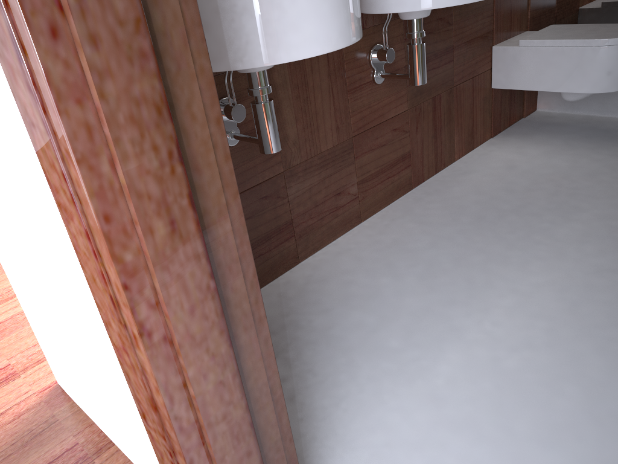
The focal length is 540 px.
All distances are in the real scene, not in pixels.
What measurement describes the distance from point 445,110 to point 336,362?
1251 millimetres

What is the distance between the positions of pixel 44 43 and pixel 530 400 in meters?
1.08

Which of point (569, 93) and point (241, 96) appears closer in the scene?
point (241, 96)

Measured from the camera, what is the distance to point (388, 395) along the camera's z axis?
3.84 ft

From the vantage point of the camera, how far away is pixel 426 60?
6.41ft

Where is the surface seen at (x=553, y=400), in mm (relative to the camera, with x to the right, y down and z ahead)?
(500, 344, 1095)

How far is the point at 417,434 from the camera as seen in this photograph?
107 centimetres

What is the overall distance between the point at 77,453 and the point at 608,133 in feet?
7.61

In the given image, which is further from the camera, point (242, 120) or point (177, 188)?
point (242, 120)

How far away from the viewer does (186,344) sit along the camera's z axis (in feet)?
1.84

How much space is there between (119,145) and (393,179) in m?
1.60

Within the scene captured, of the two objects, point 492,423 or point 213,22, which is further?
point 492,423

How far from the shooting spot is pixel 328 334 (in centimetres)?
138

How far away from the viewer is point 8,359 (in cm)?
147

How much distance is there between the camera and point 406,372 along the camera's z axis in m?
1.22

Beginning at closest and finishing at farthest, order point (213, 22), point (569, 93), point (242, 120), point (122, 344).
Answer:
1. point (122, 344)
2. point (213, 22)
3. point (242, 120)
4. point (569, 93)

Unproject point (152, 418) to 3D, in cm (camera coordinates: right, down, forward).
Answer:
(-18, 21, 61)

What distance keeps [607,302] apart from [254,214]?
3.11 feet

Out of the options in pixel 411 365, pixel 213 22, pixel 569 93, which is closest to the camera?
pixel 213 22

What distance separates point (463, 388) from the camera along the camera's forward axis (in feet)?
3.79

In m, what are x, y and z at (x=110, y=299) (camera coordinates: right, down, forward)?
(-0.20, 0.07, 0.53)

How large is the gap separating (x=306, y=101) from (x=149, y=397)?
1.14m

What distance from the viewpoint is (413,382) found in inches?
47.0
